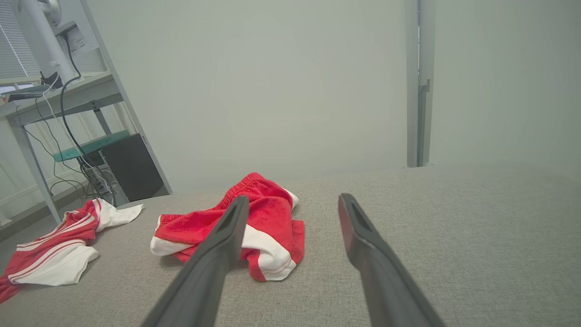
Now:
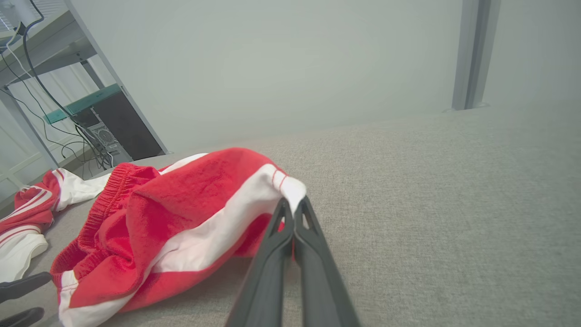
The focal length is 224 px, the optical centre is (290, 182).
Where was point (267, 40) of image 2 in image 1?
[270, 112]
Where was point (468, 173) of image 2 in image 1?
[399, 204]
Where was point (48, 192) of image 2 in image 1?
[91, 216]
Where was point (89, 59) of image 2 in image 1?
[101, 108]
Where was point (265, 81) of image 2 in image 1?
[266, 140]
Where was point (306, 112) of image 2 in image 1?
[297, 165]
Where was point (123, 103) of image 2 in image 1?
[127, 148]
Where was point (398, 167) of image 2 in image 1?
[360, 200]
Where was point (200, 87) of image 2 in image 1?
[212, 141]
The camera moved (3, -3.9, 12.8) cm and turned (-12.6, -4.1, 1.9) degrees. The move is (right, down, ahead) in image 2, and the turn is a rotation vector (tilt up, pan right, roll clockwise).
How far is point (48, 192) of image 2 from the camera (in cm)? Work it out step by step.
Same point in image 1: (91, 216)
Lens distortion: too large to triangulate
Depth by eye ≈ 35.9 cm
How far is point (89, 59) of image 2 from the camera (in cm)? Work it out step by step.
Same point in image 1: (101, 108)
Lens distortion: too large to triangulate
Depth by eye ≈ 136.0 cm
